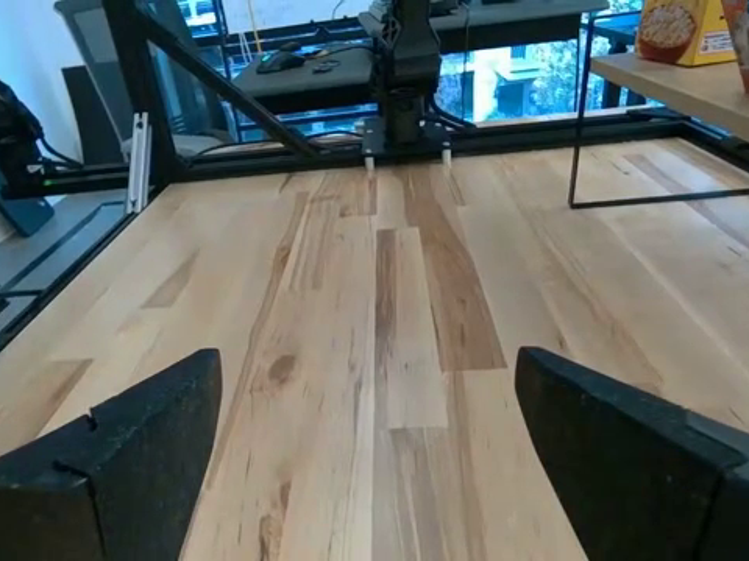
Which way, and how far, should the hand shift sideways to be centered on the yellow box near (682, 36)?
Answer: 25.1 centimeters to the right, more or less.
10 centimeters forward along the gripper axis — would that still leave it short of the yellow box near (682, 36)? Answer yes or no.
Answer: yes
